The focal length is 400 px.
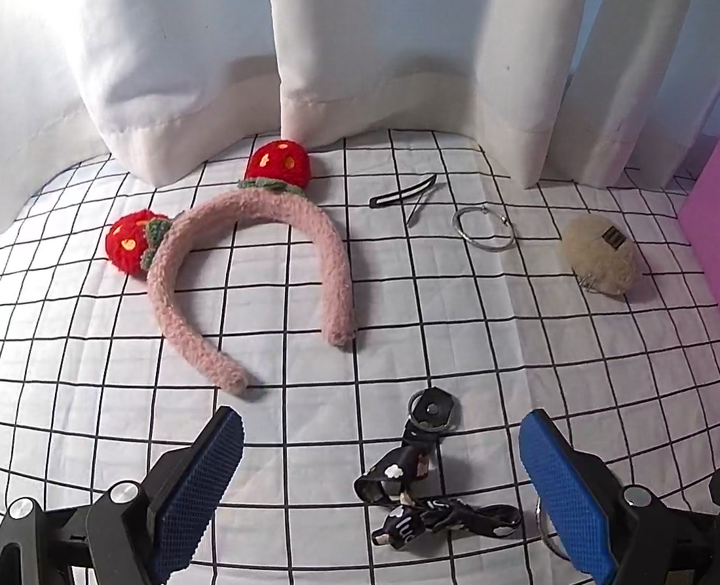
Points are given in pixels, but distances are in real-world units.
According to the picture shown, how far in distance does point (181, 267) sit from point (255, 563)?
0.220m

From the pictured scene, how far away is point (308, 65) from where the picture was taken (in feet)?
0.912

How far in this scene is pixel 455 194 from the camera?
339 mm

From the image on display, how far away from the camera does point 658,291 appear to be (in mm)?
291

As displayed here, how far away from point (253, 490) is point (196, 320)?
0.126 meters

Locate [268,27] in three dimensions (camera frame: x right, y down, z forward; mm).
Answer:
(-84, -235, 296)

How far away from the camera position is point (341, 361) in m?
0.256

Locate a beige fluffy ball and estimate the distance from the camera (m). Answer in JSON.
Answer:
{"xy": [602, 257], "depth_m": 0.264}

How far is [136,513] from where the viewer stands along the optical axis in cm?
6.5

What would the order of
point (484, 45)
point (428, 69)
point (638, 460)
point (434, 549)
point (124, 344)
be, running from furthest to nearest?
point (428, 69) > point (484, 45) > point (124, 344) > point (638, 460) > point (434, 549)

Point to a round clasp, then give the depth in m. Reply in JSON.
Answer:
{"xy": [432, 410], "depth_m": 0.235}

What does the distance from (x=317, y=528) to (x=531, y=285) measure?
22.9cm

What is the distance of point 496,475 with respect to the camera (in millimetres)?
215

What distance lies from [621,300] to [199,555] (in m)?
0.360

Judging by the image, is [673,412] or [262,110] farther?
[262,110]

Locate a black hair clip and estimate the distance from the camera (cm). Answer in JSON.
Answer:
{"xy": [405, 192], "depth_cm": 32.6}

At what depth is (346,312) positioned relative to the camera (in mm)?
256

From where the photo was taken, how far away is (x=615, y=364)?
0.254 metres

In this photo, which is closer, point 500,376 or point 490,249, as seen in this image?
point 500,376

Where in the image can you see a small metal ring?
[484,230]

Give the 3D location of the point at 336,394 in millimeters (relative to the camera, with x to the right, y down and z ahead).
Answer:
(-15, 63, 245)
